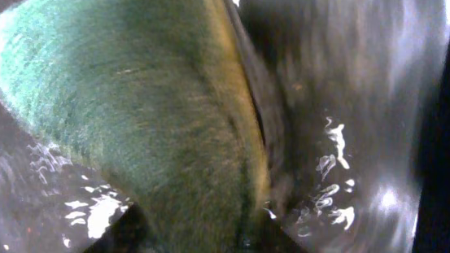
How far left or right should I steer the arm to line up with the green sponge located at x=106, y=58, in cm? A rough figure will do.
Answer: 3cm left or so.
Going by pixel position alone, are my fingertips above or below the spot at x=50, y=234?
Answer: In the image, the fingertips are above the spot at x=50, y=234.
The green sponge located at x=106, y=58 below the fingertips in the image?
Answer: No.
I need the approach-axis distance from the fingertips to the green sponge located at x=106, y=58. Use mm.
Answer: Roughly 7mm.
